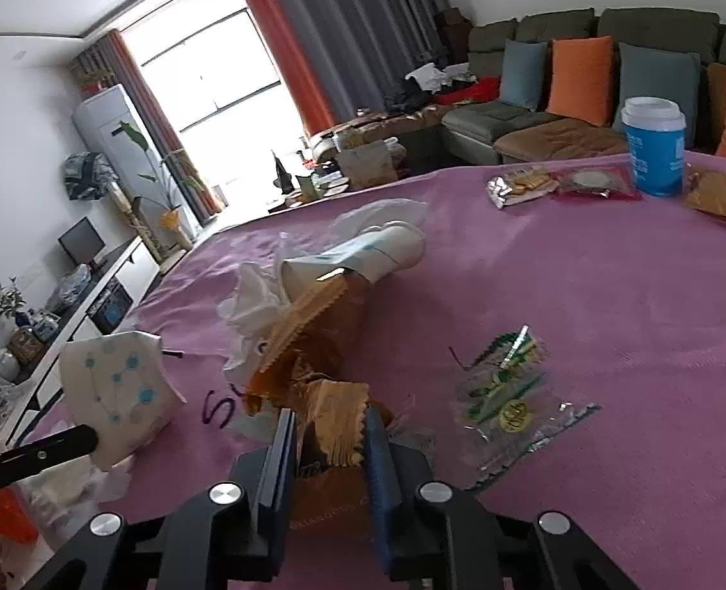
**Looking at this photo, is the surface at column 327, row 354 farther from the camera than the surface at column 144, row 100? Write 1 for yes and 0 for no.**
0

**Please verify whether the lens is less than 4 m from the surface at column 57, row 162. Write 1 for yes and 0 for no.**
1

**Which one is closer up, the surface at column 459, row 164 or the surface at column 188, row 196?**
surface at column 459, row 164

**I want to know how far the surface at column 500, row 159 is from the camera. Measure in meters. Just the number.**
1.64

